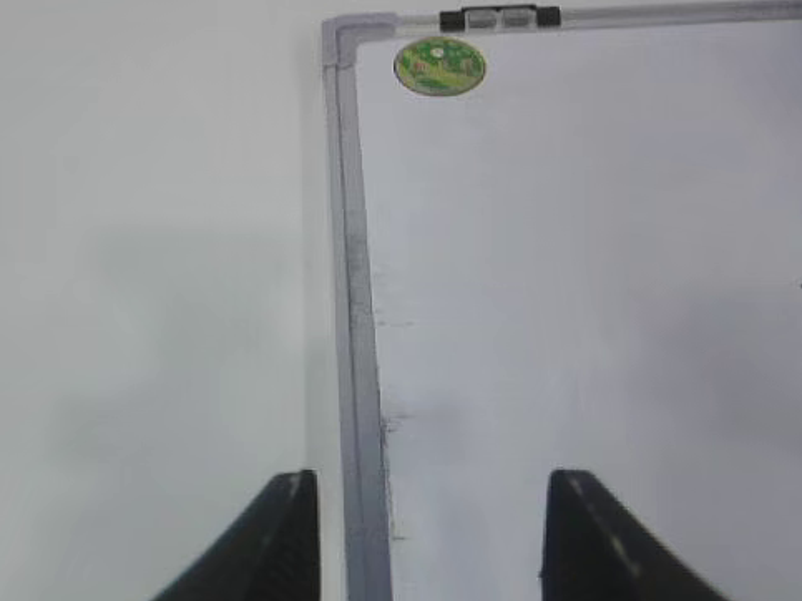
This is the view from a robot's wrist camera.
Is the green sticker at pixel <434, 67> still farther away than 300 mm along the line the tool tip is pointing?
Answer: Yep
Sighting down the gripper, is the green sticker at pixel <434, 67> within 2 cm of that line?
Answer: Nope
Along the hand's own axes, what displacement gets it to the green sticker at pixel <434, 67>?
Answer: Right by 5 mm, up by 38 mm, forward by 417 mm
